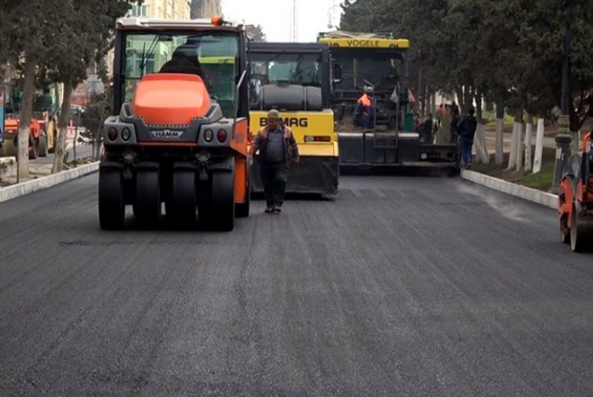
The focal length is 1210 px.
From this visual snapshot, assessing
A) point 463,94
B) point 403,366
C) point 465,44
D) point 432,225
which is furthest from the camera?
point 463,94

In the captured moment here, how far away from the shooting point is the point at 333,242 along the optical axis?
52.2 ft

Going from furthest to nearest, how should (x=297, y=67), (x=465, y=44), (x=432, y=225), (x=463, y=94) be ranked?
(x=463, y=94) → (x=465, y=44) → (x=297, y=67) → (x=432, y=225)

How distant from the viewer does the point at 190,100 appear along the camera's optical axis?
17.0 metres

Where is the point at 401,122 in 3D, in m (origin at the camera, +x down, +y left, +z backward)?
(-2.11, -2.93, -33.91)

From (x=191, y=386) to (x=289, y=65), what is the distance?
21194mm

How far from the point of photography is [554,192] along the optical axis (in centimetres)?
2524

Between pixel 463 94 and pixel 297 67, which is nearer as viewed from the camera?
pixel 297 67

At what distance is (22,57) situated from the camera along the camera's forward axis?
104 ft

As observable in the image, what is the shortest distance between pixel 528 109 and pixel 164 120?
1524 cm

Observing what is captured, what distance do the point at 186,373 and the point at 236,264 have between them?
553 cm

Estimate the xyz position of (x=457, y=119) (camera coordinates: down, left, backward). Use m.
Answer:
(-2.79, -5.68, -42.75)

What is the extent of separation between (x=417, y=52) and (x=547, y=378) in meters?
33.6

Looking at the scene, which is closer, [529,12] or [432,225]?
[432,225]

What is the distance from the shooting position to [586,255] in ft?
49.5

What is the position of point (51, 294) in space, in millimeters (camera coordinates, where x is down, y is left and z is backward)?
(864, 2204, -10928)

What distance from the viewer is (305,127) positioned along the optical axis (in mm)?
24418

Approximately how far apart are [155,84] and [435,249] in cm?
486

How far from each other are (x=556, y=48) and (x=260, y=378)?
20944 millimetres

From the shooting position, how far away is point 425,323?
9755mm

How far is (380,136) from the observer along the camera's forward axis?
3247 cm

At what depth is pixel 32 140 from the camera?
46662 millimetres

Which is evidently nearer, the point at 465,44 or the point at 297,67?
the point at 297,67
